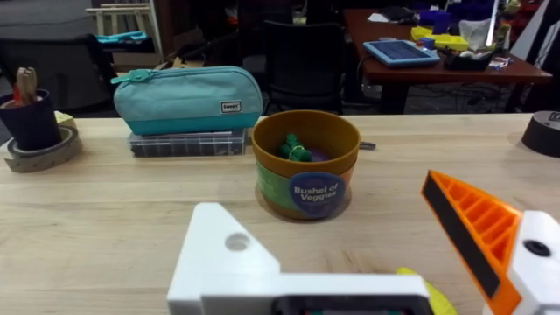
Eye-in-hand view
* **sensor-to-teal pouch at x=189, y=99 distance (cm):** 50.6
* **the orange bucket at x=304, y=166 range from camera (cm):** 34.8
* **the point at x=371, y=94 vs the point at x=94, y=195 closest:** point at x=94, y=195
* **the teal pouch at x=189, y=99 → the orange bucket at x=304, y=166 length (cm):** 25.4
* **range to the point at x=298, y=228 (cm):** 39.4
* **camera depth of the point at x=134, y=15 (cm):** 302.5
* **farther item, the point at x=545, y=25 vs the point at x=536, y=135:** point at x=545, y=25
